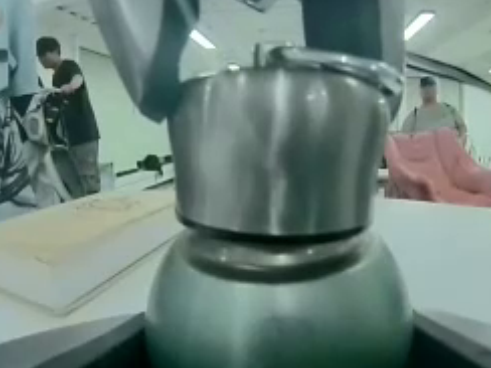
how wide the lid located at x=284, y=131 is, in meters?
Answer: 0.053 meters
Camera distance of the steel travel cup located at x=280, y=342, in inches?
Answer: 2.5 inches
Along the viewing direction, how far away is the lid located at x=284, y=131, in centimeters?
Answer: 6.3 centimeters
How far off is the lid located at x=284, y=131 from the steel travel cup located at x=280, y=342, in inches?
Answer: 1.9 inches
